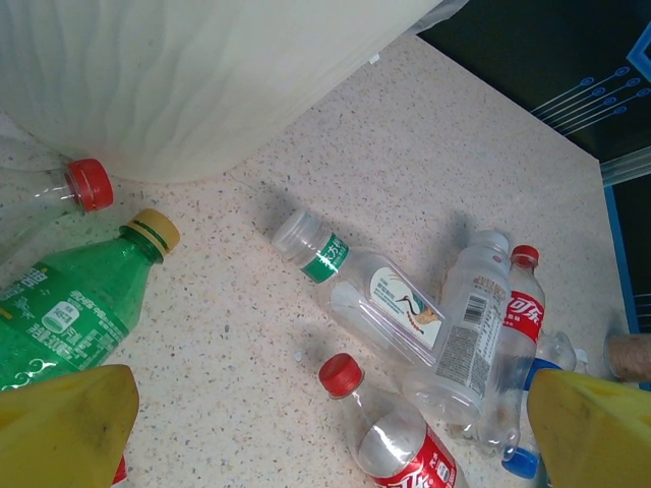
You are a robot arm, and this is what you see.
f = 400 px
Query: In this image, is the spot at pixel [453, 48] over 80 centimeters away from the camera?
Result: no
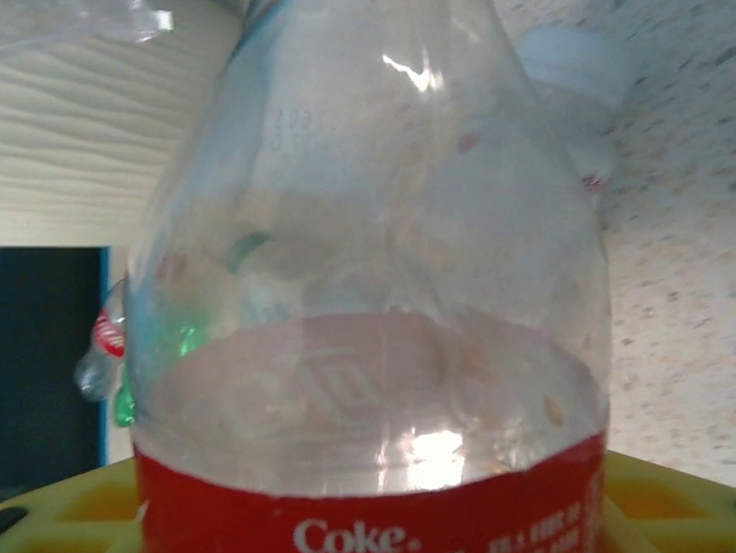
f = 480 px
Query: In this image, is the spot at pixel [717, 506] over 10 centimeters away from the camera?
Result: no
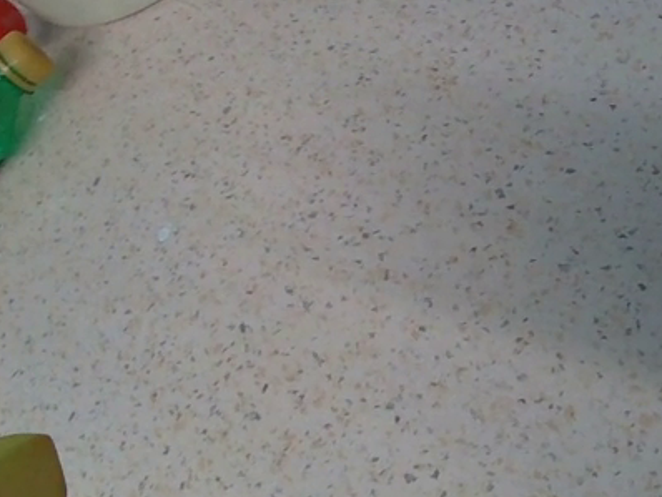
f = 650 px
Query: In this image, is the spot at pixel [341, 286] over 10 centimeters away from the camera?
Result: yes
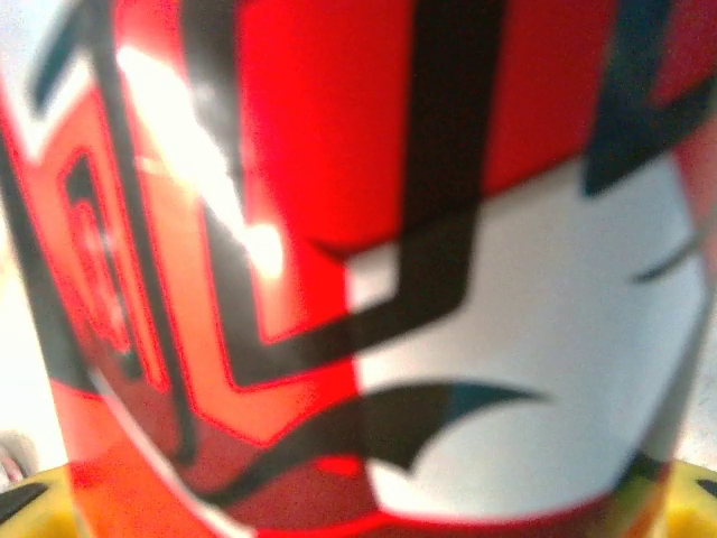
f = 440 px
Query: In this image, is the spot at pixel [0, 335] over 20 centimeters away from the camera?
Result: yes
